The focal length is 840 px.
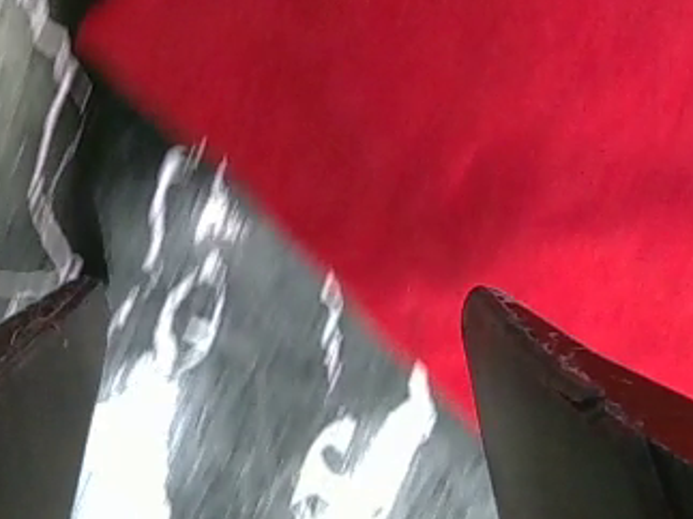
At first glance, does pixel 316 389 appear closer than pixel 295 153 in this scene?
No

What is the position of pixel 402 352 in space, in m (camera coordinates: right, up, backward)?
(0.011, -0.019, -0.173)

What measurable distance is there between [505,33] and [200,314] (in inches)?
2.98

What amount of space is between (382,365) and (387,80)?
0.063 metres

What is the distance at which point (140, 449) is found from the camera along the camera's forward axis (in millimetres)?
178

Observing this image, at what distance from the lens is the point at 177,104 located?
135 millimetres

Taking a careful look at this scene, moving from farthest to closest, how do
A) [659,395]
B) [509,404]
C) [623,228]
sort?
[623,228] → [509,404] → [659,395]

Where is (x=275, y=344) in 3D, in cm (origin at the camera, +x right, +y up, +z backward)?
(-1.4, -1.7, -16.7)

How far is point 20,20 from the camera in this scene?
0.124 m

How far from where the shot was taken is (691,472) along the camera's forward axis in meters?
0.075

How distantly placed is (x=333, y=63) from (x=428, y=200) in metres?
0.032

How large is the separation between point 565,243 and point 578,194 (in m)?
0.011

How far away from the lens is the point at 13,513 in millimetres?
103

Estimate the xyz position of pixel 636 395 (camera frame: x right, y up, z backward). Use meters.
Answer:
(0.033, -0.016, -0.100)

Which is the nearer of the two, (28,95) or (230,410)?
(28,95)

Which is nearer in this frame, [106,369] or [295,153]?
[295,153]

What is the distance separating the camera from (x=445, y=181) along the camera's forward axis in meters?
0.151

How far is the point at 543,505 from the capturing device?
112 mm

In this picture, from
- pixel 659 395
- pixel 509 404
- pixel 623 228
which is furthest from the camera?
pixel 623 228

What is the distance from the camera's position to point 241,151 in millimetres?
142

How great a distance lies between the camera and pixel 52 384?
0.387ft

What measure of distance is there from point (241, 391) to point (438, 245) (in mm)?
51
